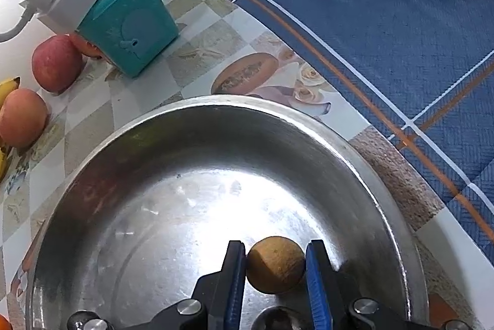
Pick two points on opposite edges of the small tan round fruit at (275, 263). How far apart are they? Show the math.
True span ≈ 2.6 cm
Endpoints: (275, 236), (275, 294)
Span in the image = 294 − 236 = 58 px
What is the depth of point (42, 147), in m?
0.278
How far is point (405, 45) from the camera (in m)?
0.185
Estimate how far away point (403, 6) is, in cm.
20.4
